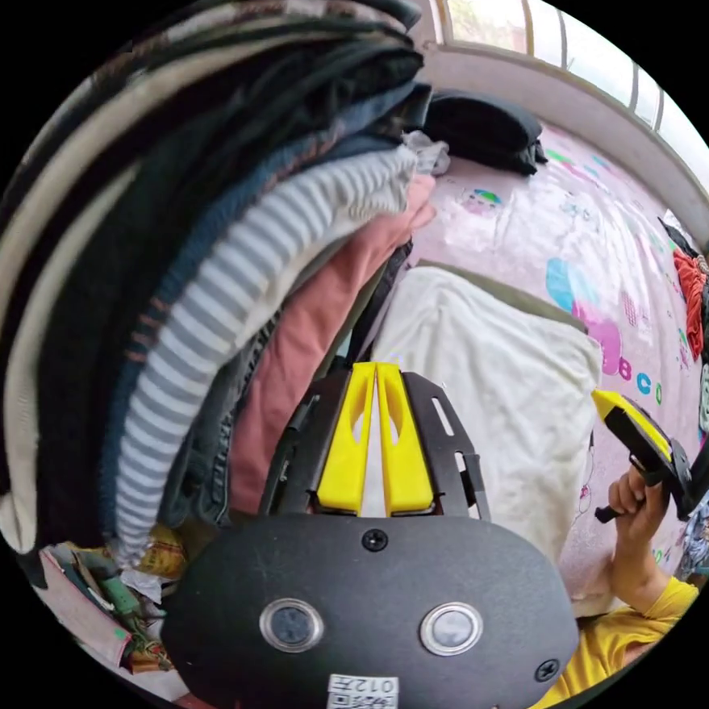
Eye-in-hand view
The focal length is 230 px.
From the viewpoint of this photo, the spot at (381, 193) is 150 millimeters away.
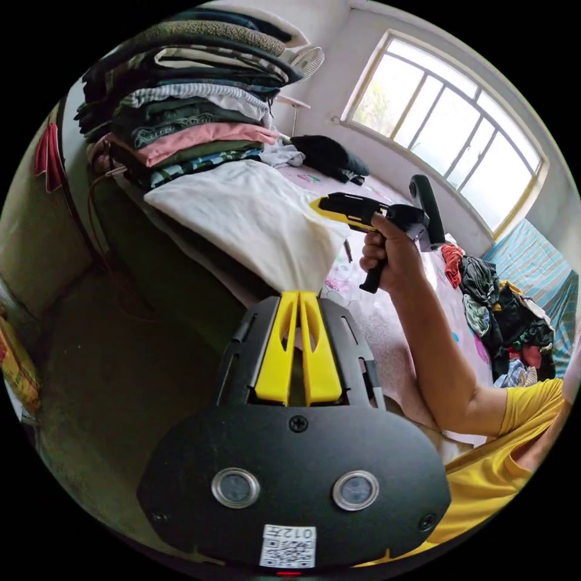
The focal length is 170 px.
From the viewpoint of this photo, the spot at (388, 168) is 1837 millimeters away.
